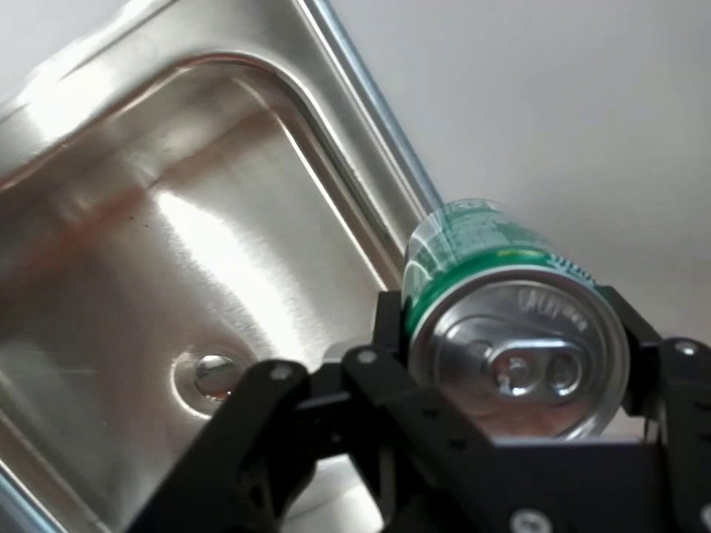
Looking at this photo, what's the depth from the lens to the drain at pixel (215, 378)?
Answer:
Looks like 0.419 meters.
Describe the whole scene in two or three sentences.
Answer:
A black gripper reaches in from the bottom of the view, with its jaws around an item at the lower right. A shiny metal basin with a round fitting in its base fills the left side. The surface beside it is plain and pale grey.
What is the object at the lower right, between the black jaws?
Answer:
A green drink can
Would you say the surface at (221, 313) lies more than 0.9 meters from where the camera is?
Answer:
nope
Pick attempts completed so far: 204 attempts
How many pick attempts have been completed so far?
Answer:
204 attempts
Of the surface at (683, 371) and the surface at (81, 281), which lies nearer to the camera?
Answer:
I'd say the surface at (683, 371).
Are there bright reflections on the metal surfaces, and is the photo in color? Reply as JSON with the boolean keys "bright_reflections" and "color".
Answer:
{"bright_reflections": true, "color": true}
